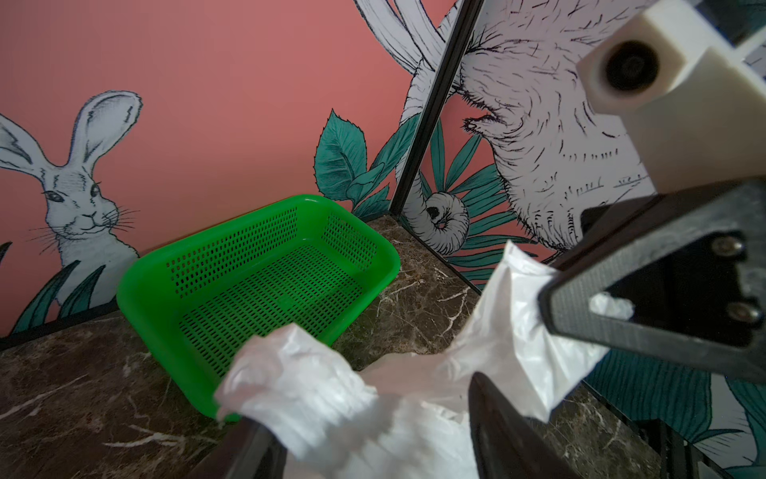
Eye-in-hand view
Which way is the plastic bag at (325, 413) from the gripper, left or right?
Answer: left
